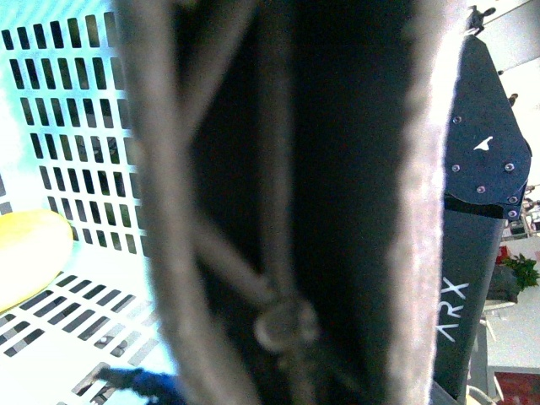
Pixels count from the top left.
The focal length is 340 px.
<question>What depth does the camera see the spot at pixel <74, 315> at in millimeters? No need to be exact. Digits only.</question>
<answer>263</answer>
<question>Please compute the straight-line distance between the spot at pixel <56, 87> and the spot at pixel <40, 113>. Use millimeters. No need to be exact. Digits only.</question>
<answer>29</answer>
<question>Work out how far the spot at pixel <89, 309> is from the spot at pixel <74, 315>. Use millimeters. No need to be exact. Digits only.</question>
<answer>11</answer>
